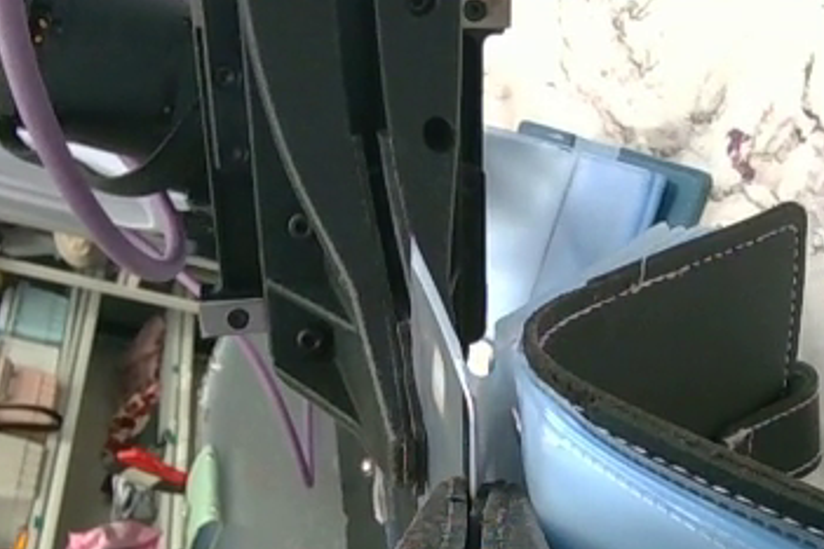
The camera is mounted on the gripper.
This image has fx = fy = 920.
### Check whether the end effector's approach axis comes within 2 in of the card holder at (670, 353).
yes

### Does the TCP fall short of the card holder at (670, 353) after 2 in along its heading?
no

